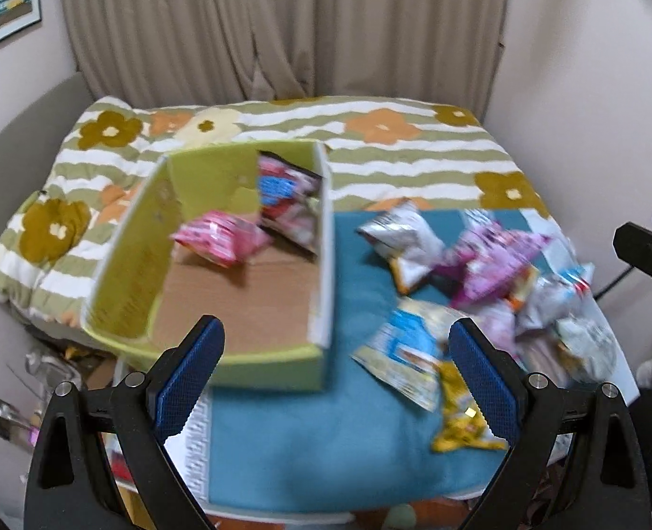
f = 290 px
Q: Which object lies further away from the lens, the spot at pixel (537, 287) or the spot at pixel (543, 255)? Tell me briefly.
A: The spot at pixel (543, 255), I'd say.
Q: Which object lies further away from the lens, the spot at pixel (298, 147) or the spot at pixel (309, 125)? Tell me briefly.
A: The spot at pixel (309, 125), I'd say.
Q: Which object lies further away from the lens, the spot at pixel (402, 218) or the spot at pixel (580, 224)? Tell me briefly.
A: The spot at pixel (580, 224), I'd say.
